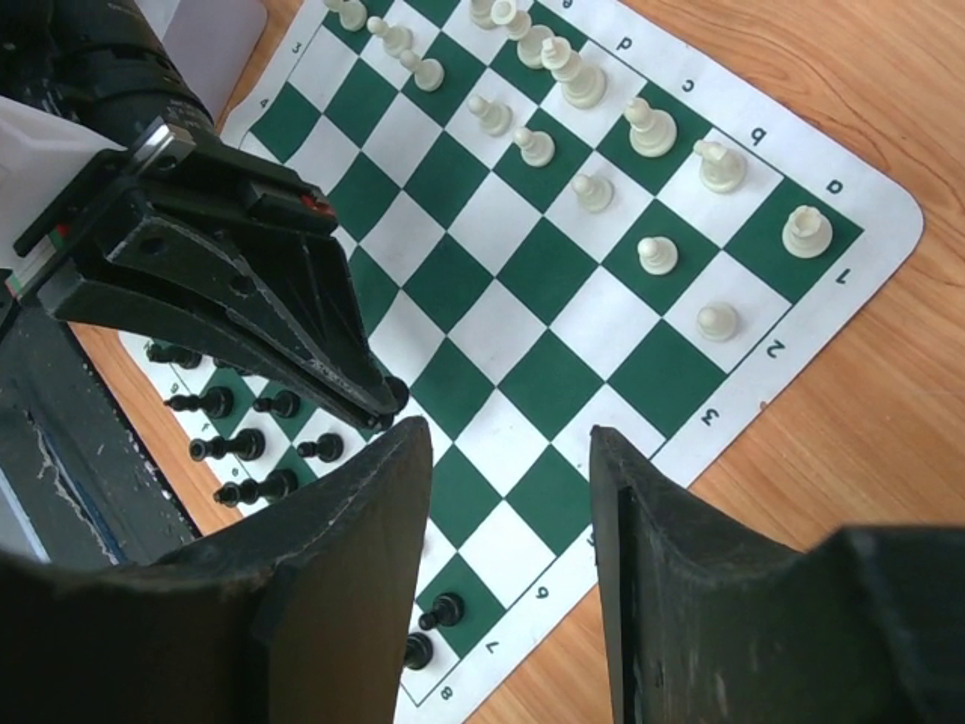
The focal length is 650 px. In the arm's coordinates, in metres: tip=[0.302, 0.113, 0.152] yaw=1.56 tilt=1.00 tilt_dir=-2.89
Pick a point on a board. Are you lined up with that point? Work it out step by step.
Board: at (542, 343)
Spot straight below the gripper: (646, 422)
Gap right in the picture ≈ -0.048 m
Gap up in the picture ≈ 0.036 m
Picture right, in the arm's axes = (cos(yaw), sin(yaw)) = (cos(1.56), sin(1.56)) = (0.011, 1.000)
Picture up, in the arm's axes = (-sin(yaw), cos(yaw)) = (-1.000, 0.011)
Move = gap right × picture right + gap up × picture up = -0.048 × (0.011, 1.000) + 0.036 × (-1.000, 0.011) = (-0.037, -0.048) m
Target = tip + move = (0.302, 0.113) + (-0.037, -0.048) = (0.265, 0.065) m
Distance to move = √((-0.037)² + (-0.048)²) = 0.061 m
Lined up (within 0.02 m)? 0.061 ≥ 0.02, so no
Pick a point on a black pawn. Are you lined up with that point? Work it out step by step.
Black pawn: at (444, 614)
Spot straight below the gripper: (646, 422)
Gap right in the picture ≈ -0.100 m
Gap up in the picture ≈ -0.091 m
Picture right, in the arm's axes = (cos(yaw), sin(yaw)) = (cos(1.56), sin(1.56)) = (0.011, 1.000)
Picture up, in the arm's axes = (-sin(yaw), cos(yaw)) = (-1.000, 0.011)
Move = gap right × picture right + gap up × picture up = -0.100 × (0.011, 1.000) + (-0.091) × (-1.000, 0.011) = (0.090, -0.101) m
Target = tip + move = (0.302, 0.113) + (0.090, -0.101) = (0.392, 0.012) m
Distance to move = √(0.090² + (-0.101)²) = 0.135 m
Lined up (within 0.02 m)? 0.135 ≥ 0.02, so no
